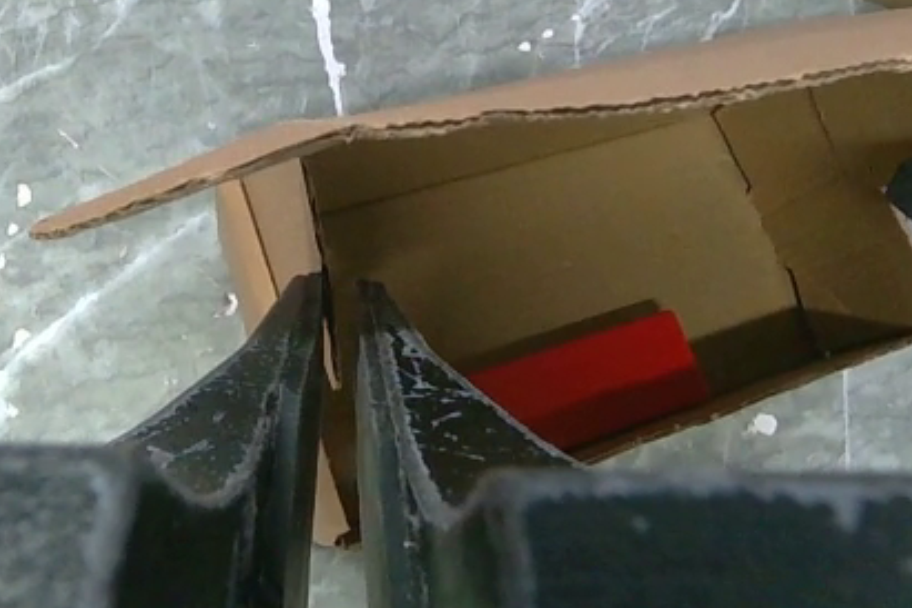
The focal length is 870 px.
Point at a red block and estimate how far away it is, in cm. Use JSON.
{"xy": [604, 382], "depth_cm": 24.8}
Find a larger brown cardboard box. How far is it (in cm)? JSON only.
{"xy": [702, 180], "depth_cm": 28.9}
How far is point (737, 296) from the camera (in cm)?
27.9
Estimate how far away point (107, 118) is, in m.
0.275
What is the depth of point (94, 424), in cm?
24.3
